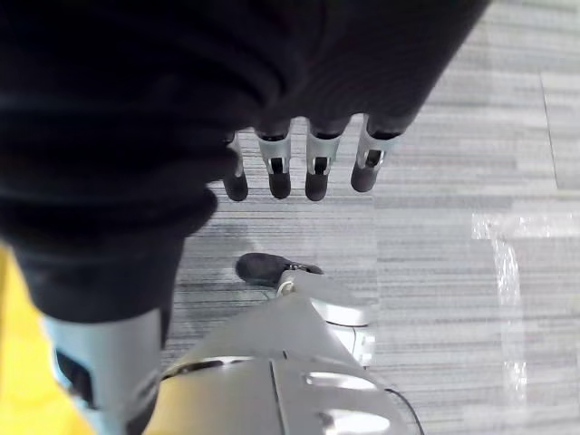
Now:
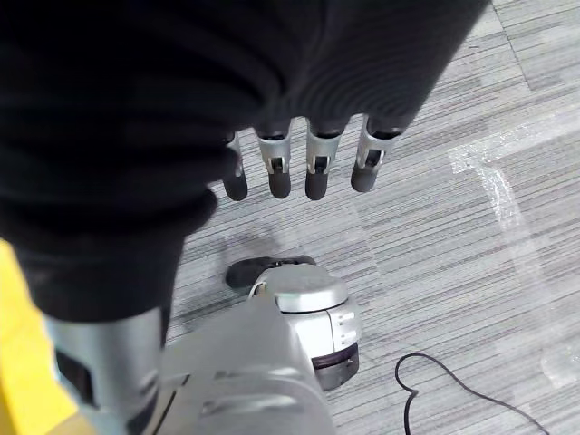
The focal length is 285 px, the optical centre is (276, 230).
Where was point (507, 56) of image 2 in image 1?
[545, 151]
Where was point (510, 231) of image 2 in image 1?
[506, 307]
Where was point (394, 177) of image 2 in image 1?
[418, 223]
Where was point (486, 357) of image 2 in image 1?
[452, 419]
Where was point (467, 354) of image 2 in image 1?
[435, 411]
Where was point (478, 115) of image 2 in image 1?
[507, 194]
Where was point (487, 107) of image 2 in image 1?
[516, 189]
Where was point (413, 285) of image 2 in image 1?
[406, 328]
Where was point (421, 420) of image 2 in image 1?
out of view
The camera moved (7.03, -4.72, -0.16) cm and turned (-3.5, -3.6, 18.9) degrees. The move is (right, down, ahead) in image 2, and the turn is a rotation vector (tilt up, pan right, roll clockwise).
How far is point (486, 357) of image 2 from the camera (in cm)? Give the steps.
Same point in image 1: (452, 419)
Lens distortion: small
Corrected for the turn = (452, 419) rotated by (3.5, 3.6, -18.9) degrees = (522, 333)
Parallax in x = 522 - 486 = 36 px
Pixels from centre = 522 - 276 = 246 px
Depth = (focal length * move right - pixels from centre * move ahead) / parallax = (285 * 7.03 - 246 * (-0.16)) / 36 = (2003.55 - (-39.36)) / 36 = 2042.91 / 36 = 56.7 cm
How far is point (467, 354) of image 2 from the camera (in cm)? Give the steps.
Same point in image 1: (435, 411)
Lens distortion: small
Corrected for the turn = (435, 411) rotated by (3.5, 3.6, -18.9) degrees = (503, 331)
Parallax in x = 503 - 467 = 36 px
Pixels from centre = 503 - 276 = 227 px
Depth = (focal length * move right - pixels from centre * move ahead) / parallax = (285 * 7.03 - 227 * (-0.16)) / 36 = (2003.55 - (-36.32)) / 36 = 2039.87 / 36 = 56.7 cm
